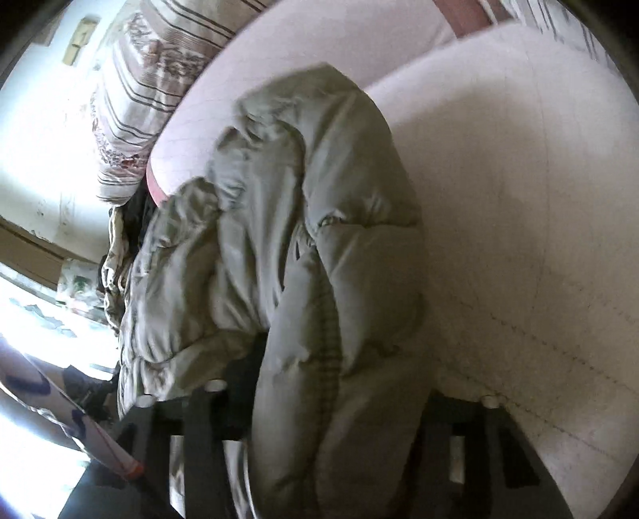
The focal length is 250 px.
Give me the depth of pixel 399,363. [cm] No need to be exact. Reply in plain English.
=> Pixel 399,363 sits about 7 centimetres away.
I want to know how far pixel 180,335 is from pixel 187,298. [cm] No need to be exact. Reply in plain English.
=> Somewhere around 2 centimetres.
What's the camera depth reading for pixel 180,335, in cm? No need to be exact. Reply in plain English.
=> It's 13 centimetres away.
